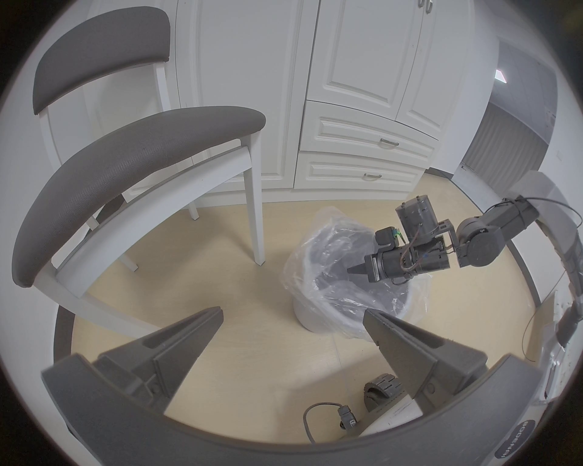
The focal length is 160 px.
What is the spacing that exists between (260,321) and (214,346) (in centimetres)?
14.8

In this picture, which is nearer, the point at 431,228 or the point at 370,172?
the point at 431,228

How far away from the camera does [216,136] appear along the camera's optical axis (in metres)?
0.147

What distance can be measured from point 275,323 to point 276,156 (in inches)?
22.34

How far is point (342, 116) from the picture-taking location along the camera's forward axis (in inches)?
18.24

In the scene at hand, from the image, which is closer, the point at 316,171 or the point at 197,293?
the point at 197,293

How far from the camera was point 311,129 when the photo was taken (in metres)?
0.491

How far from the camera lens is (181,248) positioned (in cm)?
52.1

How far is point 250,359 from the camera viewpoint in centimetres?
33.4

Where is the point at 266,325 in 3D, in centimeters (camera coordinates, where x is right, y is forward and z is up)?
(-7.0, 39.9, -25.8)

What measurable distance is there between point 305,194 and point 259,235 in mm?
420

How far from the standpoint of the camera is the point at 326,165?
63.1 cm

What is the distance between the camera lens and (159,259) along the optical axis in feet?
1.563

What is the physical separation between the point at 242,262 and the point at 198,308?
0.667 feet

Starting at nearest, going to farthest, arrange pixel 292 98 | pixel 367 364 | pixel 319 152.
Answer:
pixel 367 364 < pixel 292 98 < pixel 319 152

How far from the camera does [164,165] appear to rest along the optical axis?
4.51 inches

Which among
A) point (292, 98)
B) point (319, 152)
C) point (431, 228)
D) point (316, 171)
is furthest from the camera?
point (316, 171)

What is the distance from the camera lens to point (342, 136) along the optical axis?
52.8 centimetres

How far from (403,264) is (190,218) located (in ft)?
2.481

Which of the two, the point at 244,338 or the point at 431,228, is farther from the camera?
the point at 244,338

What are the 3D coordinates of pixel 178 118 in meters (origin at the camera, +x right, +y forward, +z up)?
(-0.170, 0.170, 0.172)

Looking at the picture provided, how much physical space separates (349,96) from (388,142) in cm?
26.5

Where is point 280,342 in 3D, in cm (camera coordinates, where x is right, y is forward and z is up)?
(-3.1, 37.4, -29.6)
